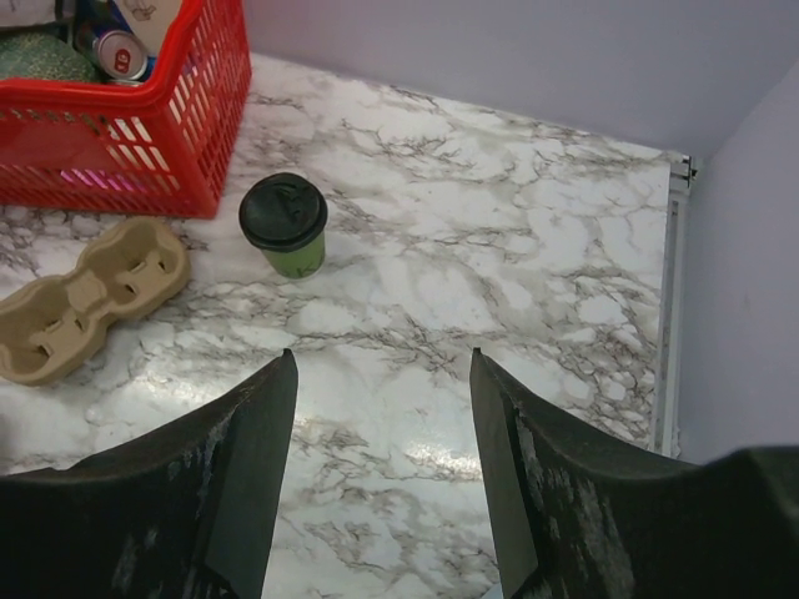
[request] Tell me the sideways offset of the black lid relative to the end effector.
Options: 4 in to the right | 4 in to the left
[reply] 4 in to the left
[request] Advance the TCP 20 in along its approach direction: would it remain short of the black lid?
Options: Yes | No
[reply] No
